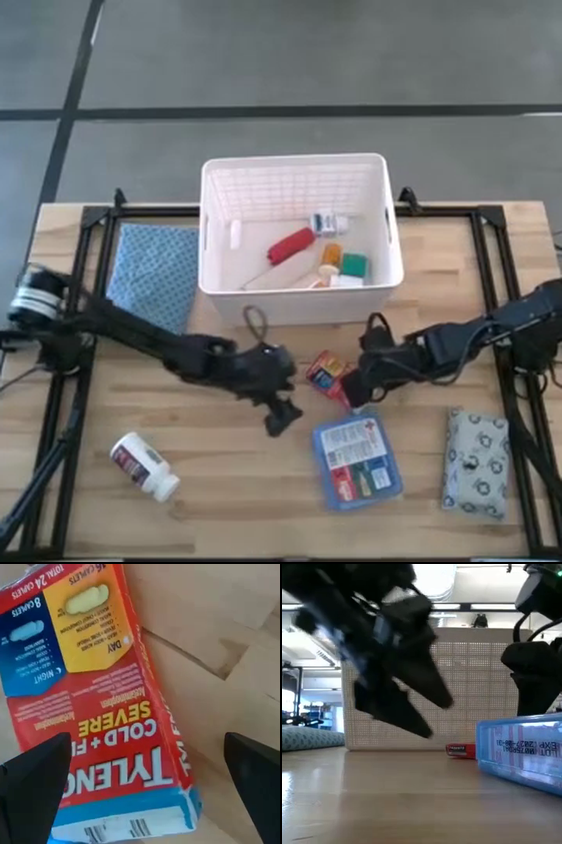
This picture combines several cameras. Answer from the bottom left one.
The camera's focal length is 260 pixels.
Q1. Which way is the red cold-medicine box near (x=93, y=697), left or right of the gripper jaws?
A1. Left, no doubt.

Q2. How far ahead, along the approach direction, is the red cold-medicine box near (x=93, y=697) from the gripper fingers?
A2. The red cold-medicine box near (x=93, y=697) is 0.8 centimeters ahead.

